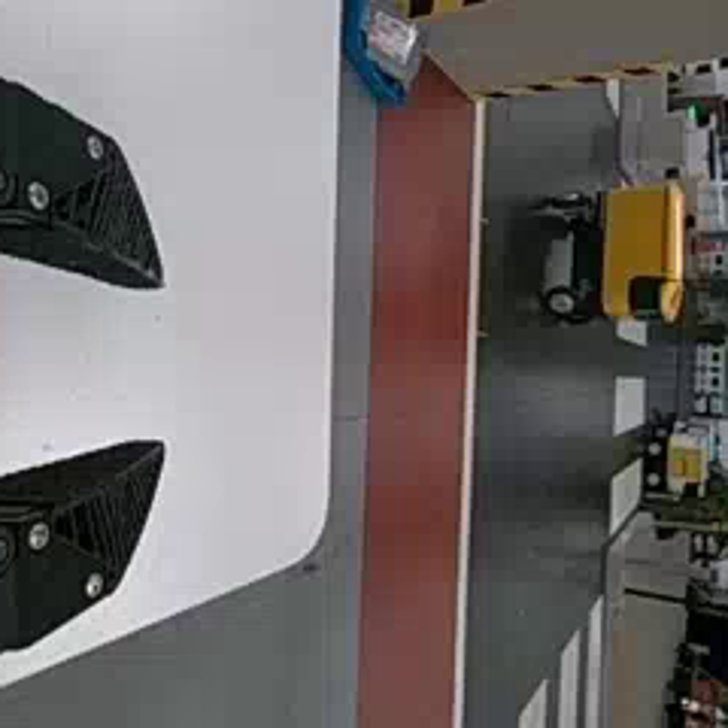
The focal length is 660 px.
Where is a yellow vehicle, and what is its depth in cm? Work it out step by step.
Position in the image: (620, 253)
Edges: (611, 192), (611, 316)
Apparent size = 316 - 192 = 124 px
Actual size ≈ 71.7 cm
Distance from the camera = focal length * actual size / apparent size = 660 * 71.7 / 124 = 381.6 cm
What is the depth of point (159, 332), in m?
0.336
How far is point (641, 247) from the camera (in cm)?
363.8
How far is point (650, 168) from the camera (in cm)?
644.5
